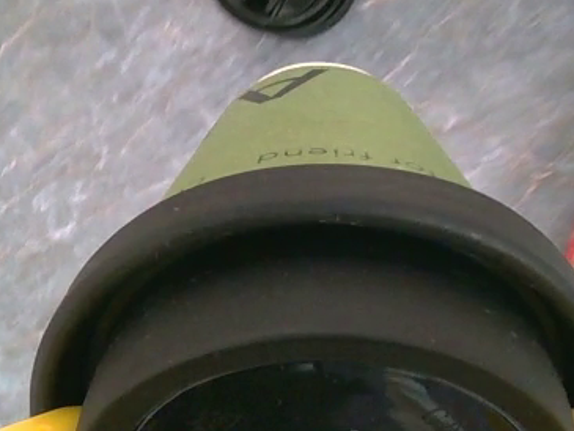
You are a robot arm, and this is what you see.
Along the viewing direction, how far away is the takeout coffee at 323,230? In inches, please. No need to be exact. 3 inches from the camera.
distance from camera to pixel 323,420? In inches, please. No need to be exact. That's 3 inches.
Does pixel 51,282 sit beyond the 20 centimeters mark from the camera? Yes.
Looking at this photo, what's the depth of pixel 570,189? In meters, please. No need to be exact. It's roughly 0.40 meters from the lens.
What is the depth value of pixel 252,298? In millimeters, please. I'd estimate 70 millimeters.
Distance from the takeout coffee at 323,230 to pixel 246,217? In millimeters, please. The distance is about 10 millimeters.
